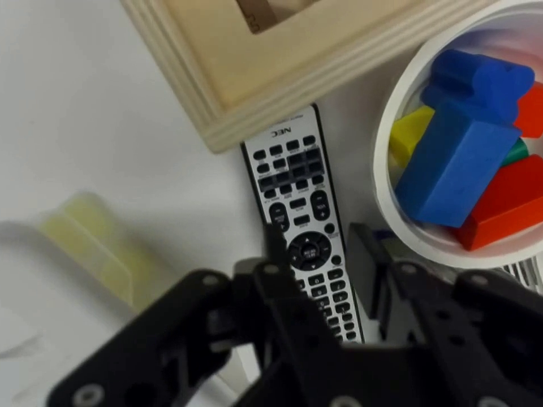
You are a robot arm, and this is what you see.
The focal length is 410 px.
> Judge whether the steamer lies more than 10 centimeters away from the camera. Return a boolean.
No steamer in view, so I can't say.
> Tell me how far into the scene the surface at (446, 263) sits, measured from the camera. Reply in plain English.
Its depth is about 26 centimeters.
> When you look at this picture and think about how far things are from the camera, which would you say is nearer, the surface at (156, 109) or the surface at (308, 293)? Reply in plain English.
The surface at (156, 109), it seems.
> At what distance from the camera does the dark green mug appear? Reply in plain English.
I can't see the dark green mug here.
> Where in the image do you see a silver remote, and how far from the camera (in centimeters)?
(309, 224), 28 centimeters
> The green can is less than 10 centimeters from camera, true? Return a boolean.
I don't see a green can.
